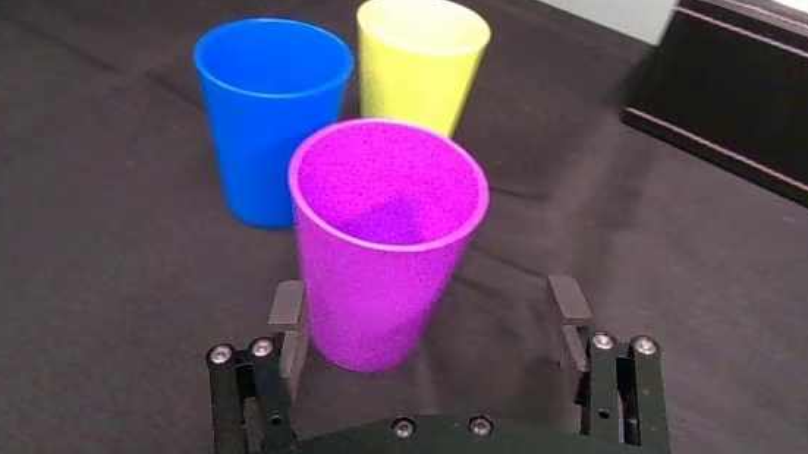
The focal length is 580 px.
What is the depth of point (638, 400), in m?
0.142
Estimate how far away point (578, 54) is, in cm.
46.3
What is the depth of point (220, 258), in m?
0.253
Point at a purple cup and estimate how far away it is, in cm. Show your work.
Position in the image: (389, 195)
Edges: (380, 121), (411, 350)
Size in pixels = sqrt((411 - 380)^2 + (350 - 121)^2) = 231 px
Real size ≈ 8.7 cm
Depth = focal length * real size / size in pixels = 580 * 8.7 / 231 = 21.8 cm
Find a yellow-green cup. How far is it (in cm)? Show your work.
Position in the image: (411, 78)
Edges: (360, 47), (474, 74)
Size in pixels = sqrt((474 - 360)^2 + (74 - 47)^2) = 117 px
Real size ≈ 5.6 cm
Depth = focal length * real size / size in pixels = 580 * 5.6 / 117 = 27.8 cm
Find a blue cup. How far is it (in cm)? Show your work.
Position in the image: (274, 72)
Edges: (230, 208), (285, 19)
Size in pixels = sqrt((285 - 230)^2 + (208 - 19)^2) = 197 px
Real size ≈ 9.1 cm
Depth = focal length * real size / size in pixels = 580 * 9.1 / 197 = 26.8 cm
